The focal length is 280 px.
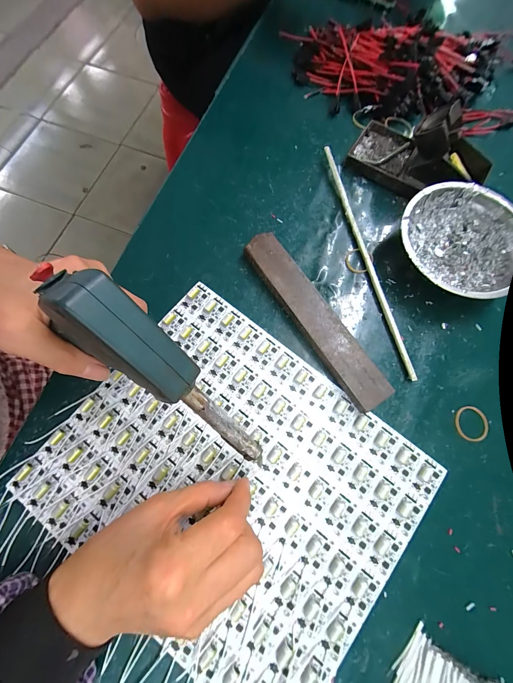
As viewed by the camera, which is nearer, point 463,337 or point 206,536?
point 206,536

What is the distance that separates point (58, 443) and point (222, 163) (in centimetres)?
33.9

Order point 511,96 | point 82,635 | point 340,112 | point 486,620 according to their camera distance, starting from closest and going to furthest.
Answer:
point 82,635 → point 486,620 → point 340,112 → point 511,96

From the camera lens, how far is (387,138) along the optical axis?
0.330 meters

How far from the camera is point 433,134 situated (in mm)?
261

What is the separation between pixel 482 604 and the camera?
0.725 feet

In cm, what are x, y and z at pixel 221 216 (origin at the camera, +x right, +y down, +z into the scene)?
(-3.8, -13.9, 30.8)

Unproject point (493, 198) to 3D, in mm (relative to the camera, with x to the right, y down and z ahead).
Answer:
(235, -142, 275)

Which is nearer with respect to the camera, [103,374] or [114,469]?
[103,374]

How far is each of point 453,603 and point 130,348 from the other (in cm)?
31.2

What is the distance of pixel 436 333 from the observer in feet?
0.918

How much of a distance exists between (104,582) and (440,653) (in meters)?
0.248

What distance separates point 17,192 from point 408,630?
184.0cm

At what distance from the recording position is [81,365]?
187mm

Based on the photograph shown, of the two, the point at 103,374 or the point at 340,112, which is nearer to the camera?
the point at 103,374

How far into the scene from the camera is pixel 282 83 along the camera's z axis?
1.240 feet

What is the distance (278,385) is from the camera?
0.853 ft

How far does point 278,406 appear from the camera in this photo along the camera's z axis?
0.247 m

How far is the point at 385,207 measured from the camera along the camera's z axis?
317 millimetres

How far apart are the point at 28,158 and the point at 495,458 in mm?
1957

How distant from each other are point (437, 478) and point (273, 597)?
168 millimetres

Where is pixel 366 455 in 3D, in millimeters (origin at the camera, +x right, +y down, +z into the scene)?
(98, 101, 246)

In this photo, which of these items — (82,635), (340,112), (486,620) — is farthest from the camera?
(340,112)
